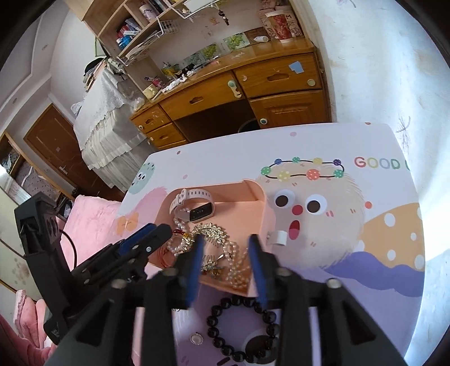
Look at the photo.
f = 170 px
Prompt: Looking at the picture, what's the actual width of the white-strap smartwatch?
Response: Approximately 6.9 cm.

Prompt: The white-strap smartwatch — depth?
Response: Approximately 27.0 cm.

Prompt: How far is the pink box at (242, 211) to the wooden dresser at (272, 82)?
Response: Approximately 60.0 cm.

